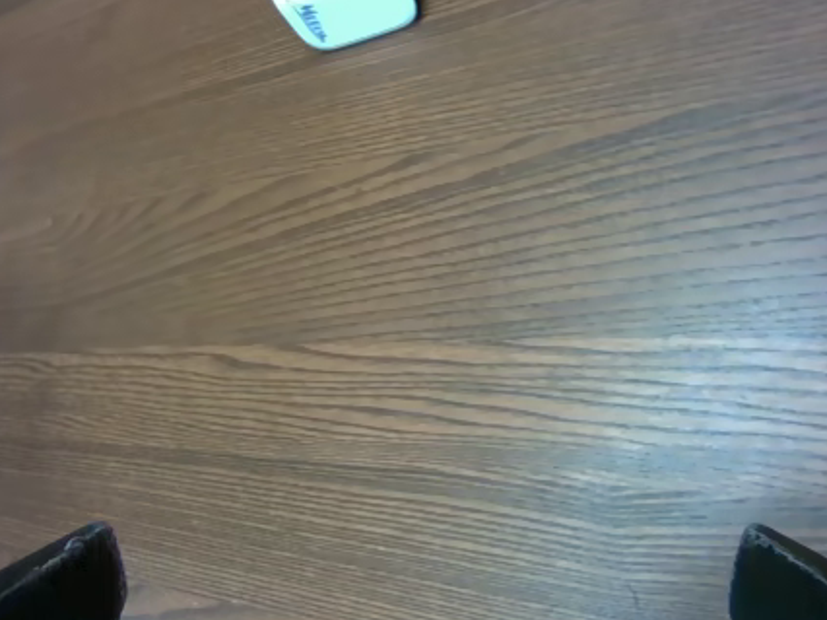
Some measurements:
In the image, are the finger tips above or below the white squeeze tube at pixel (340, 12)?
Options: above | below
below
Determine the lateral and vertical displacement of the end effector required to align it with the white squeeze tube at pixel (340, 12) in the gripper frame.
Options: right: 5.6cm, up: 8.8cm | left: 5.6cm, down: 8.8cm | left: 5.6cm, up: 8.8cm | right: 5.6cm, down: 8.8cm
left: 5.6cm, up: 8.8cm
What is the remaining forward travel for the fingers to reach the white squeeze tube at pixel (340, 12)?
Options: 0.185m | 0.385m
0.385m
